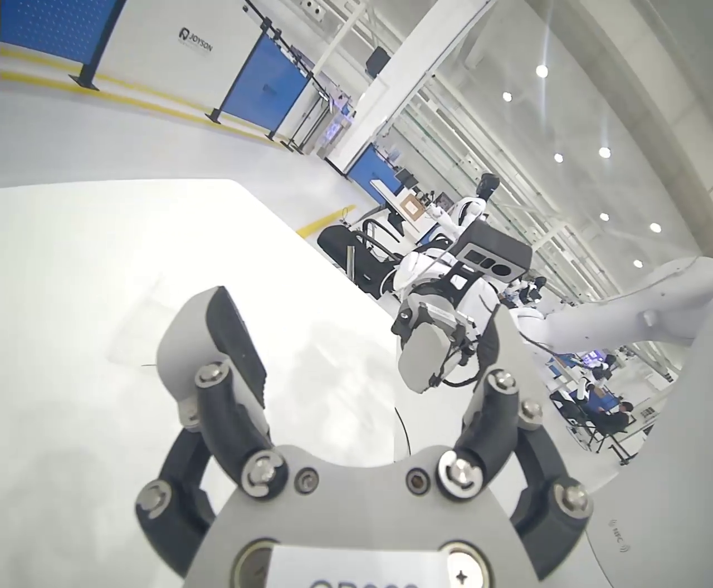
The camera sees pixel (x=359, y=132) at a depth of 464.0 centimetres.
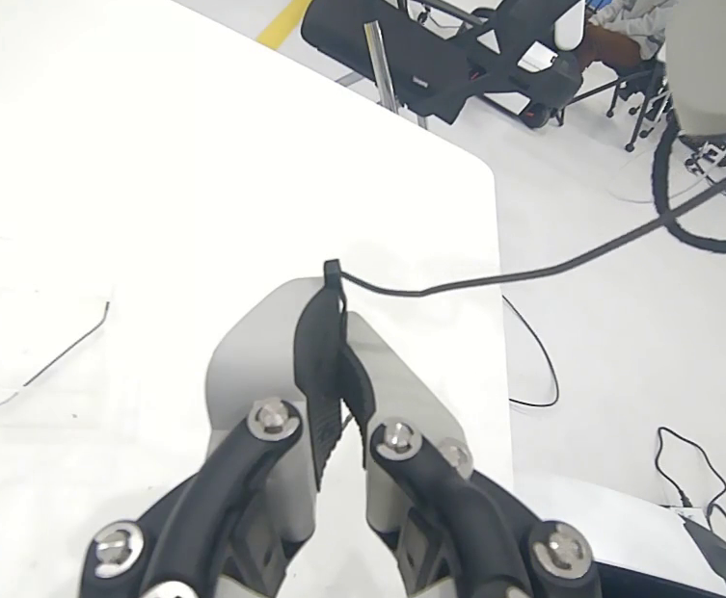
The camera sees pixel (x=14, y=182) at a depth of 31.1 centimetres.
